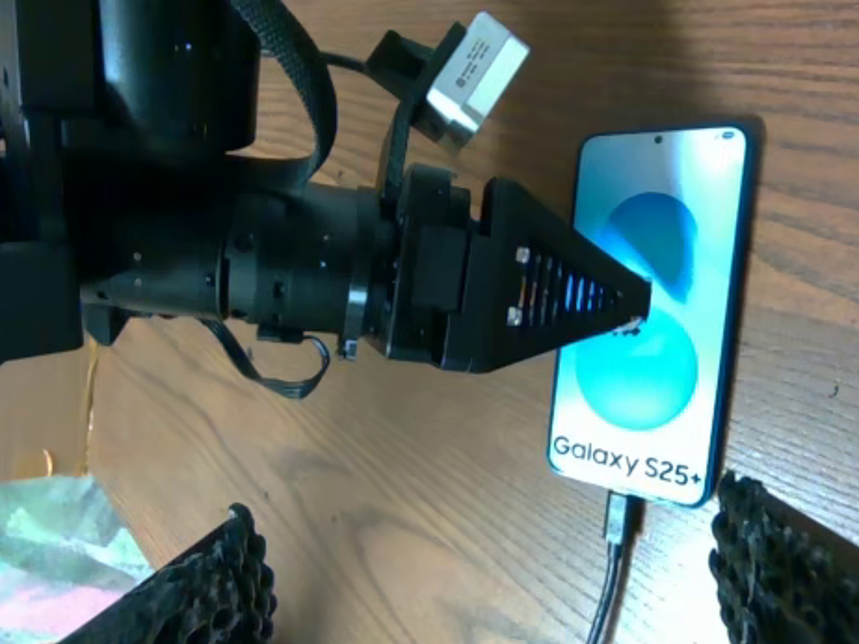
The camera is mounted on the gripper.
| distance, fingertips to the phone at 668,179 | 20.5 centimeters |
